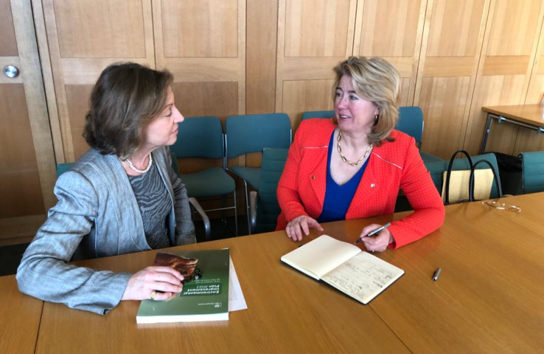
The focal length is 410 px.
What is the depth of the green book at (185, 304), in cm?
116.7
